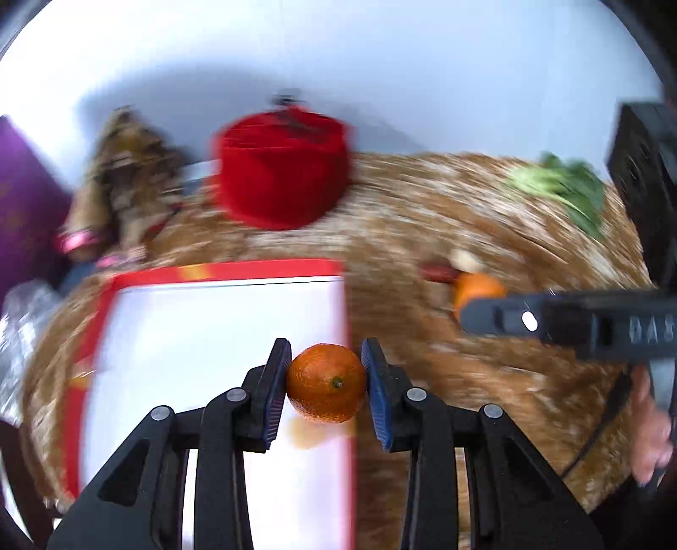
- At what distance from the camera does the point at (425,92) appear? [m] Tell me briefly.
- About 0.27m.
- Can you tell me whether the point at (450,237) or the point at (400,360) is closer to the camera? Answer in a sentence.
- Pretty sure it's the point at (400,360).
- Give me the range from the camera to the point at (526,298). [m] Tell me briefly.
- Approximately 0.09m.
